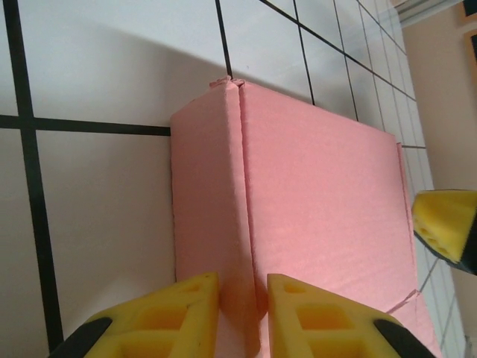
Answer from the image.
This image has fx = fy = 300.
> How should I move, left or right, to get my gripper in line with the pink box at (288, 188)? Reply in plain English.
Aligning the TCP with the pink box at (288, 188) requires a shift to the right.
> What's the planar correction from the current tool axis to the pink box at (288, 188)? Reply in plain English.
Aligning the claw with the pink box at (288, 188) in the gripper's own frame takes 1.8 centimeters to the right and 2.1 centimeters up.
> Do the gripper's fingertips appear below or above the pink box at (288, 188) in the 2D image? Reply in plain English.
The gripper's fingertips appear below the pink box at (288, 188) in the 2D image.
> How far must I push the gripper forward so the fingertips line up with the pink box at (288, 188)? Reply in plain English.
In the pointing direction, the distance still to close between the jaws and the pink box at (288, 188) is 2.8 centimeters.
